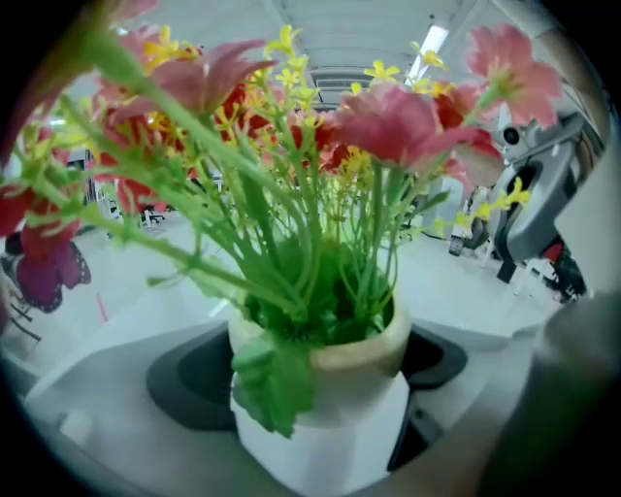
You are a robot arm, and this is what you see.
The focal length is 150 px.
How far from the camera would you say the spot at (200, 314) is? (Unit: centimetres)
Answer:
59.5
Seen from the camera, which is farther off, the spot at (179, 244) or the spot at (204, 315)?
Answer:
spot at (179, 244)
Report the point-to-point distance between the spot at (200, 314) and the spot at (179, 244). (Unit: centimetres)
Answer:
121.2
